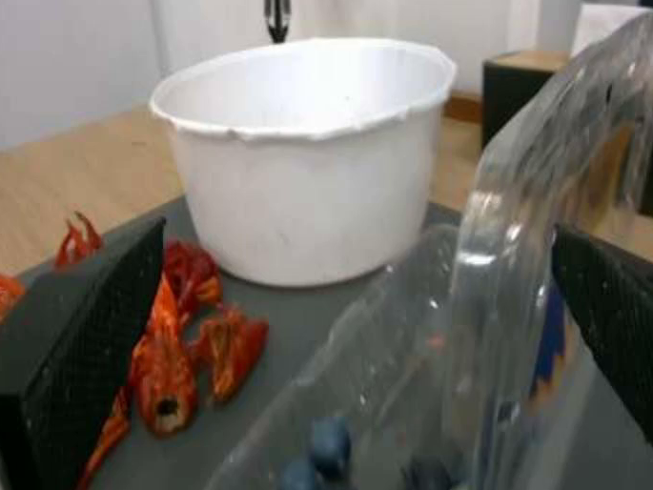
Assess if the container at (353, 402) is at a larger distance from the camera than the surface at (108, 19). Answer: no
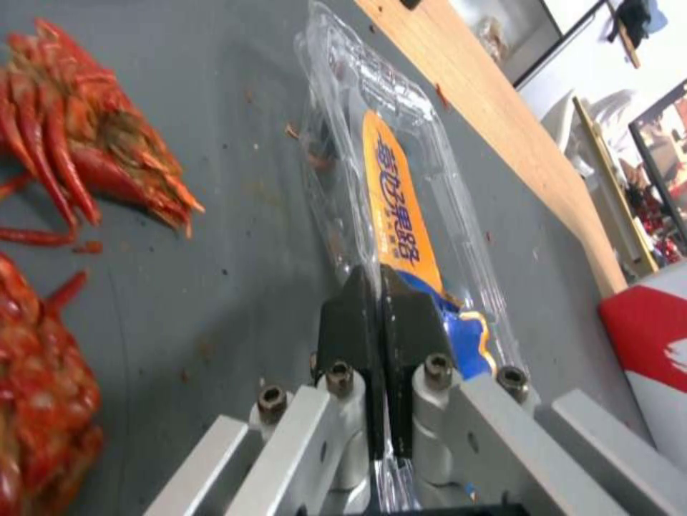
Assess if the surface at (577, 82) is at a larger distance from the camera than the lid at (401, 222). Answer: yes
